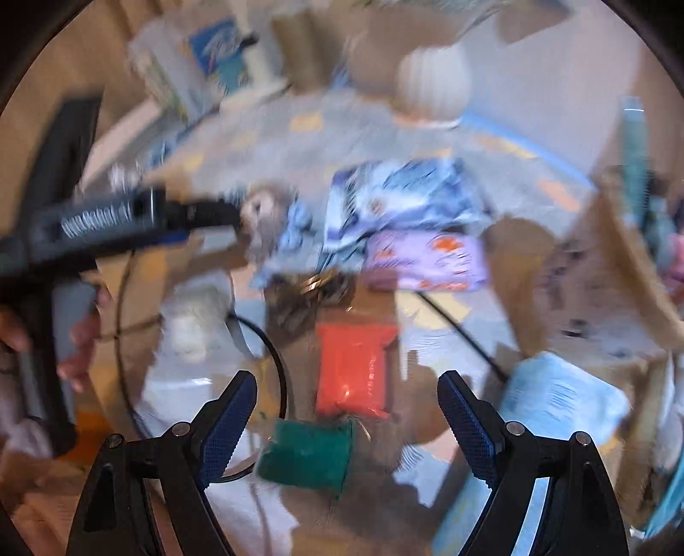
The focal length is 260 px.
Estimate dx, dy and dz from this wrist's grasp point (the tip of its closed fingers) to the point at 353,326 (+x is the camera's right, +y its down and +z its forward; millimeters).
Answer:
(5, -21, 46)

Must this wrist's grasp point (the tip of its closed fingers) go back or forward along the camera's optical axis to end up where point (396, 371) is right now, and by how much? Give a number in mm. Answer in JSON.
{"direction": "forward", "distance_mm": 41}

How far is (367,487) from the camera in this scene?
14.1cm

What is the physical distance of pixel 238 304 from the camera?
210 millimetres

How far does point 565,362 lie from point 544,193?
0.208m

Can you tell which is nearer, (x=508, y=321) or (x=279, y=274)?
(x=508, y=321)

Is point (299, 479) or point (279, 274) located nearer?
point (299, 479)

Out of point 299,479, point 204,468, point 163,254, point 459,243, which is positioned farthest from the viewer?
point 163,254

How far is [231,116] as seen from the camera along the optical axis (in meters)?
0.363

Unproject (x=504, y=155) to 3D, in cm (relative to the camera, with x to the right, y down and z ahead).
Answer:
(19.1, -17.8, 23.7)

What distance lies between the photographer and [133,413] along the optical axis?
18.0cm

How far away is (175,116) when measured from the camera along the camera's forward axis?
1.245 ft

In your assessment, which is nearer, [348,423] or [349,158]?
[348,423]

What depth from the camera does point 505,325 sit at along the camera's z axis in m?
0.167

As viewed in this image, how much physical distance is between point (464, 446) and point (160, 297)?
0.287m

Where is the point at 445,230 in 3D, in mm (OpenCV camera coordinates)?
(75, -54, 181)

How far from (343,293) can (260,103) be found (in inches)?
16.58

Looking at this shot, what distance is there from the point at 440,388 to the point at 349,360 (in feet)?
0.223

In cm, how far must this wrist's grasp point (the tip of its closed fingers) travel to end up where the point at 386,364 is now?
5.2

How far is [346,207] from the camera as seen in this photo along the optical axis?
19.9cm

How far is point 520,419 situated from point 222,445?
0.139 m

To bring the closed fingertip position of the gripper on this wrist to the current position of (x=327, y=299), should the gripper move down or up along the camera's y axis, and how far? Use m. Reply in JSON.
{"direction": "up", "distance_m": 0.040}

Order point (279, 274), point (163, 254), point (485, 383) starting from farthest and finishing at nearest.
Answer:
point (163, 254) → point (279, 274) → point (485, 383)

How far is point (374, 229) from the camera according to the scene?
18.1cm

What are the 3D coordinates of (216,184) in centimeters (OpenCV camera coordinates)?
(-16.2, -15.1, 28.2)

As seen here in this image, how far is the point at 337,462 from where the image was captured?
0.137 metres

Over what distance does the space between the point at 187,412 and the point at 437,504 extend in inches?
7.91
